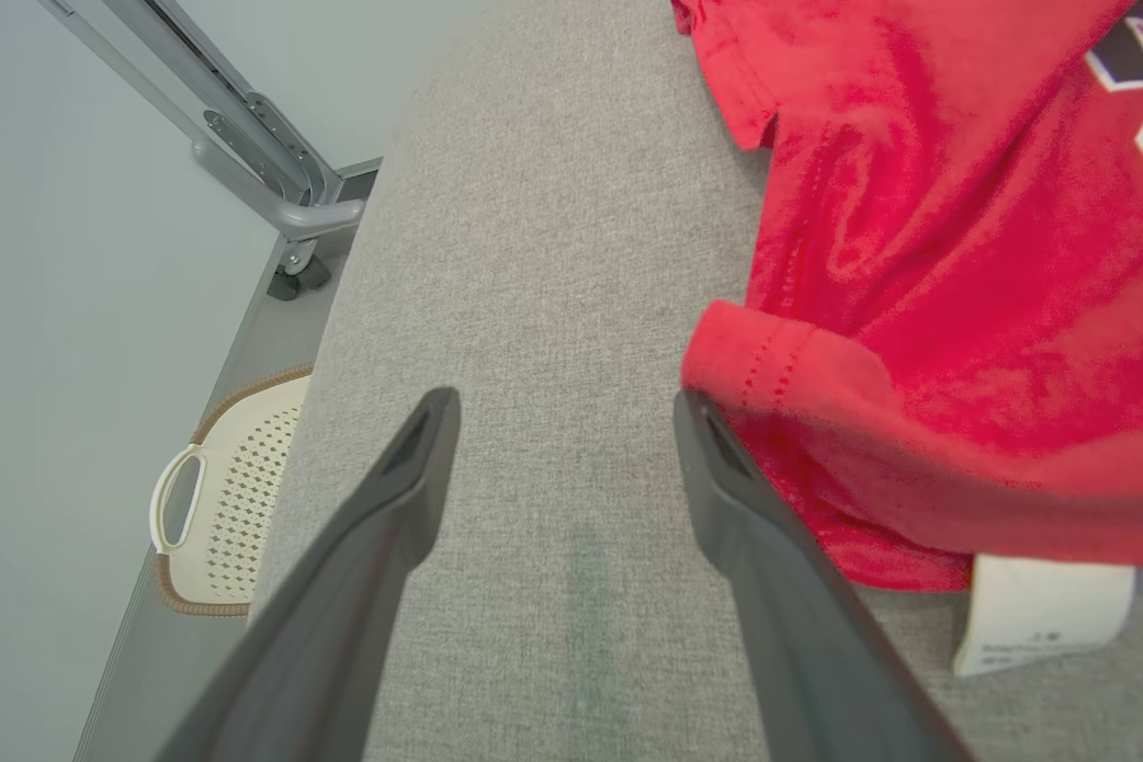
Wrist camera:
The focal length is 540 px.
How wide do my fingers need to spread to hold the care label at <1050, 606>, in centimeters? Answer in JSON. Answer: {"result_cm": 3}
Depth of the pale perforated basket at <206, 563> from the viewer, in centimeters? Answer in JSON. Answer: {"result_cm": 54}
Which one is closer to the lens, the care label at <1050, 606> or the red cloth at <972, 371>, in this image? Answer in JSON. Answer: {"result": "care label"}
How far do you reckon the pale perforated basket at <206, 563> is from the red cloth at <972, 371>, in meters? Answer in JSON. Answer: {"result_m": 0.64}
